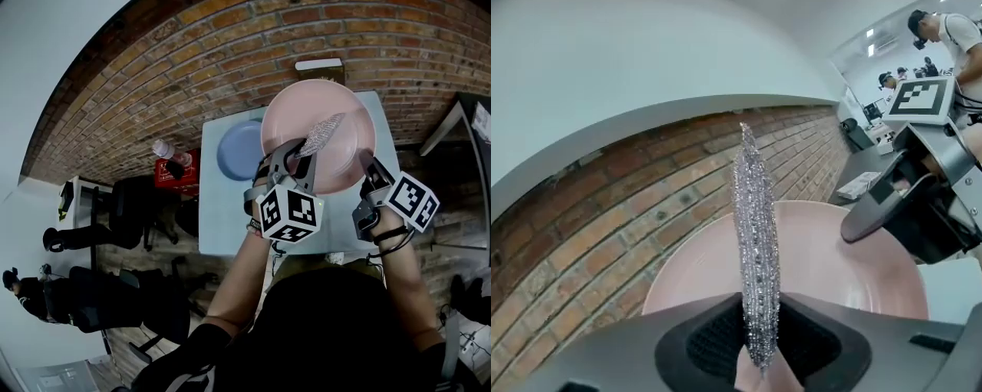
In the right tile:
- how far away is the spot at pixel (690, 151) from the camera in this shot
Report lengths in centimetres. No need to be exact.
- 52 centimetres.
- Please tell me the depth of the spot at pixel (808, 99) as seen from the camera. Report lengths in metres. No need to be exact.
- 1.05 metres.
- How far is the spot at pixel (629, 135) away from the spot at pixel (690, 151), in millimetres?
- 192 millimetres.
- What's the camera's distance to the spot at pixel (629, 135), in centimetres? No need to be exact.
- 43 centimetres.
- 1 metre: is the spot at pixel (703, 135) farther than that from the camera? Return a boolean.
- False
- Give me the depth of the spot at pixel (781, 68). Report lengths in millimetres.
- 816 millimetres.
